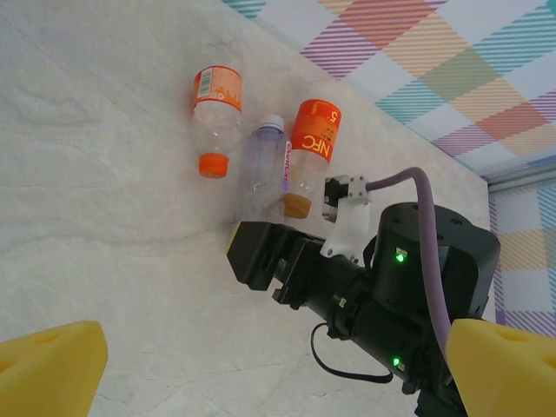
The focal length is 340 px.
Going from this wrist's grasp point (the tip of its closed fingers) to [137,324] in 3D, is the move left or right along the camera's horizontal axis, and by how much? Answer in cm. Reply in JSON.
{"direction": "left", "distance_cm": 12.8}

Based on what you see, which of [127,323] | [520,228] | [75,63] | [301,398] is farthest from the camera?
[520,228]

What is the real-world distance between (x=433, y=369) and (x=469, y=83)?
505 mm

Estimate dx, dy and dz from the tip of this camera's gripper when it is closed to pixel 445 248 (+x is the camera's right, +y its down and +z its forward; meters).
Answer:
(0.096, -0.013, 0.099)

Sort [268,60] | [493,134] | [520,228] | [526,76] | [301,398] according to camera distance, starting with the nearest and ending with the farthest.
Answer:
[301,398] < [268,60] < [526,76] < [493,134] < [520,228]

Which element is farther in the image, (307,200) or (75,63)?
(307,200)

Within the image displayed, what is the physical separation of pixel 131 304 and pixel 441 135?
0.64 m

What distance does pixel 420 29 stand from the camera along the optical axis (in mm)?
466

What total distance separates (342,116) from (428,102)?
0.17 m

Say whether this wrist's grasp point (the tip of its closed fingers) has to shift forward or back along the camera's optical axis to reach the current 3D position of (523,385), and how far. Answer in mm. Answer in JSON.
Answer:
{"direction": "back", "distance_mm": 26}

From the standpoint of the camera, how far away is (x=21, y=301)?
0.897 ft

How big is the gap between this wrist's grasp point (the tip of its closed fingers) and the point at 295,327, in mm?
341

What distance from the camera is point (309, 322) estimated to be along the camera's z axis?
428mm

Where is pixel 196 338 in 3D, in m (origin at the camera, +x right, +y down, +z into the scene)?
(-0.078, 0.131, 0.346)

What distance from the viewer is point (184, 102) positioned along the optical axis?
394mm

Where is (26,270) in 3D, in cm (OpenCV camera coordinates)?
(-20.4, 5.0, 27.9)

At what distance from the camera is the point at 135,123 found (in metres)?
0.36

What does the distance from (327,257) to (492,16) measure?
1.319 feet

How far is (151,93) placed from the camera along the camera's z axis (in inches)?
14.69

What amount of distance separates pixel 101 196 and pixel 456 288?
30.4 centimetres

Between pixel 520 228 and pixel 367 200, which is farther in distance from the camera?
pixel 520 228

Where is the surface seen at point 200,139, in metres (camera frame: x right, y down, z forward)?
(-0.075, -0.072, 0.350)

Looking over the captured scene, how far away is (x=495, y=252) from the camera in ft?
0.64

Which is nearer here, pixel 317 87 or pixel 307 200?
pixel 307 200

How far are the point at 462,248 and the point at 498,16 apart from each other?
408 mm

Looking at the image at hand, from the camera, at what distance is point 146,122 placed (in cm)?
36.3

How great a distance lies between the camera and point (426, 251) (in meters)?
0.19
